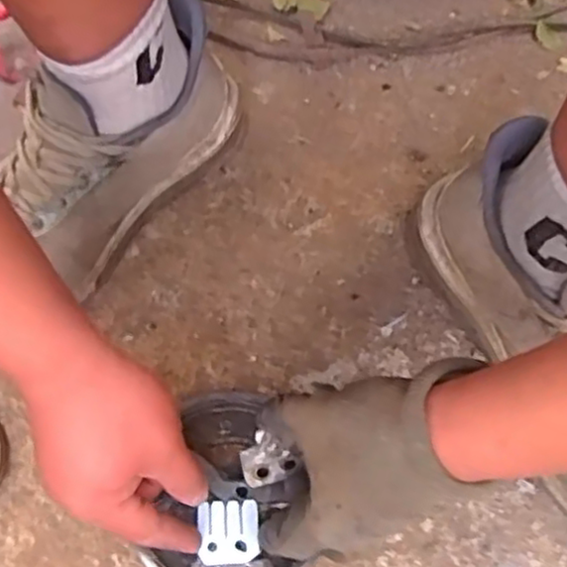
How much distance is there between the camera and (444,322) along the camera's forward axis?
0.58 metres

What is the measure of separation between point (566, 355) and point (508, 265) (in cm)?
17.9

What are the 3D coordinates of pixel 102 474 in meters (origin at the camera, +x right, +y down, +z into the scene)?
(-0.099, 0.104, 0.379)

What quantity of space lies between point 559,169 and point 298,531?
0.856ft

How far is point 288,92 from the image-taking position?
2.249 feet

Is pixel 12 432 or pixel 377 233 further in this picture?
pixel 377 233

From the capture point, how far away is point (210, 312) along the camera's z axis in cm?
57.1

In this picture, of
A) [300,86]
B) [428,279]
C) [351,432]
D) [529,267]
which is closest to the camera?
[351,432]

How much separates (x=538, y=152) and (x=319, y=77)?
0.931 feet

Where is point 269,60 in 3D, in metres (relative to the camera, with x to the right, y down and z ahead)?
(-0.014, -0.210, 0.701)

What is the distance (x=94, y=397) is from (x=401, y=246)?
325mm

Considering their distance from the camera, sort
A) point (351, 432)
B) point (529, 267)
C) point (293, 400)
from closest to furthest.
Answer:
1. point (351, 432)
2. point (293, 400)
3. point (529, 267)

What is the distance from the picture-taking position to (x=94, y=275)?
557 mm

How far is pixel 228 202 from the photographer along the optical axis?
62.3 cm

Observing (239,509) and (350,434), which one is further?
(239,509)

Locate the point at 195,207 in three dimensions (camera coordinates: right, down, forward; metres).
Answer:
(-0.075, -0.064, 0.618)

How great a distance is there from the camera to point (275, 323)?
1.878ft

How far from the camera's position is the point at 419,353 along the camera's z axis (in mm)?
567

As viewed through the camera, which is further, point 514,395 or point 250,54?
point 250,54

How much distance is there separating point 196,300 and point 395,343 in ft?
0.53

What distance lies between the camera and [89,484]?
1.247ft

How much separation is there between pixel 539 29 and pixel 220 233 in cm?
39.3

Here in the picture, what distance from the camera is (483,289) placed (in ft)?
1.70
